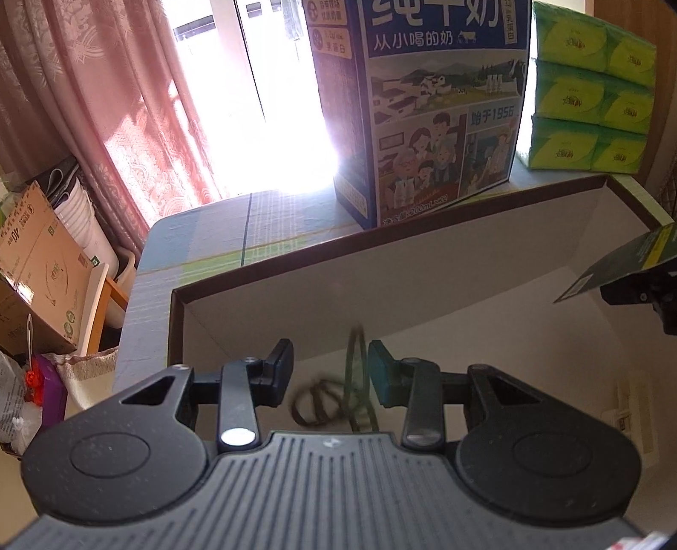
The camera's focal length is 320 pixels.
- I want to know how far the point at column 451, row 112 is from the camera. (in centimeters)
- approximately 25.7 cm
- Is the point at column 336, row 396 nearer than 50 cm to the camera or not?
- yes
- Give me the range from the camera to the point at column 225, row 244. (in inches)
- approximately 14.1 in
